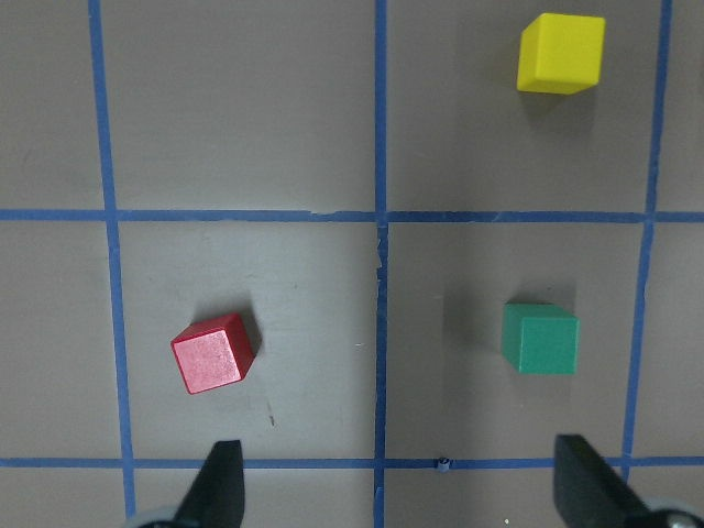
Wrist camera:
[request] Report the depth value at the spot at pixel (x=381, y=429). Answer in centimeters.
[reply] 48.8
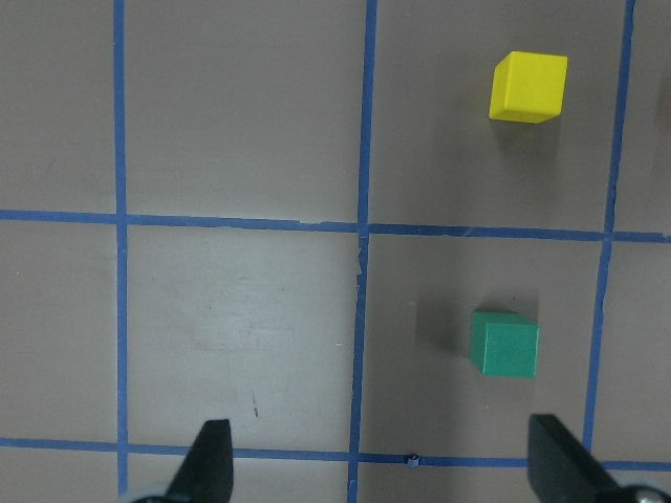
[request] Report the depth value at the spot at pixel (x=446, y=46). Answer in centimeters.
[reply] 46.3
